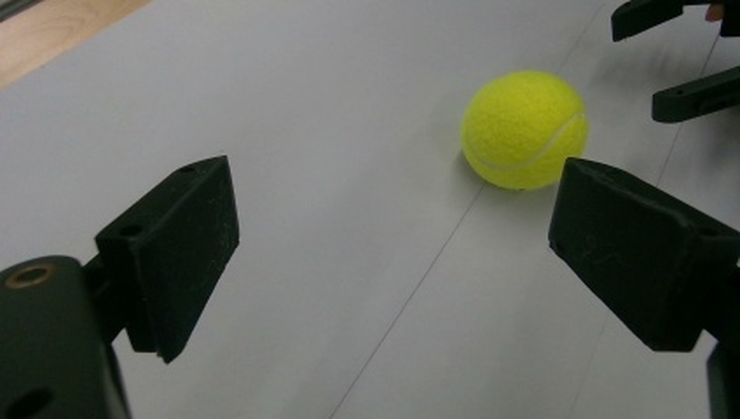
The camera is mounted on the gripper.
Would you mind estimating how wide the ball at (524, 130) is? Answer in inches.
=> 2.5 in
